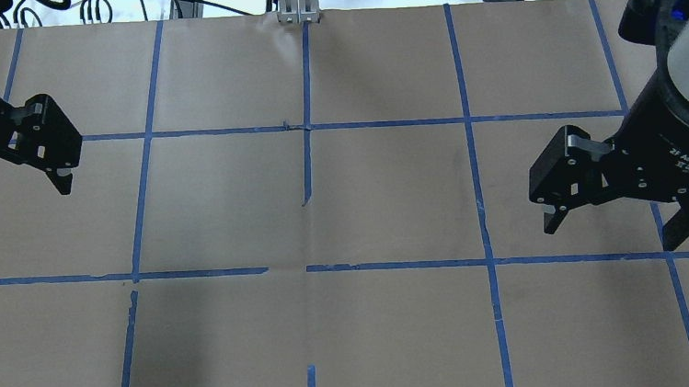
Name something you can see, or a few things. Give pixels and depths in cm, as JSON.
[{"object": "black power adapter", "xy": [187, 0], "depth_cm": 118.6}]
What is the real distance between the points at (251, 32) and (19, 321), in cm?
58.8
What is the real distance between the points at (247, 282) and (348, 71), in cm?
39.9
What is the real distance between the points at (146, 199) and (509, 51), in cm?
61.4
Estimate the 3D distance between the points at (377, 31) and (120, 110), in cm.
43.5
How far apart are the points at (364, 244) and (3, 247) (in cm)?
51.9
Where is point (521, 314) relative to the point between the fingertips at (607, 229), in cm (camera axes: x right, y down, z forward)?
4.5, 8.6, 32.4
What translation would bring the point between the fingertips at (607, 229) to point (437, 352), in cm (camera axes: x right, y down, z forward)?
-6.7, 13.4, 31.2
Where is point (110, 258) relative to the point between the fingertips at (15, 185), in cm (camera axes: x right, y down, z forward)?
-1.5, 5.3, 34.4
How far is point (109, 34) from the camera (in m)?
1.089
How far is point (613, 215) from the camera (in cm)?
89.7
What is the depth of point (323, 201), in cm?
92.6
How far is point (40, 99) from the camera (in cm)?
47.1
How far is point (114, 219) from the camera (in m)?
0.937
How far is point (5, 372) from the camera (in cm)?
84.4
